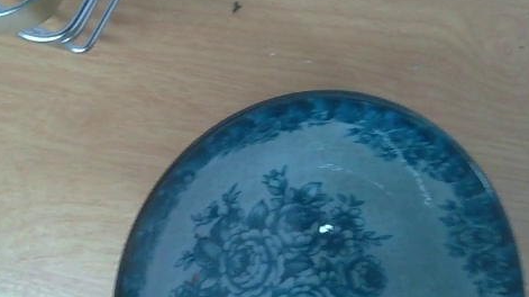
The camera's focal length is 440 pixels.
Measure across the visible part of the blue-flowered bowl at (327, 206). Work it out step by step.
True size ≈ 11.5 cm
Opposite edges: (118, 275), (521, 275)
Apparent size = 521 - 118 = 403 px
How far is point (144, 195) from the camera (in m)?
0.237
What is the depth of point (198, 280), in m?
0.149
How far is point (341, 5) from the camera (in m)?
0.235
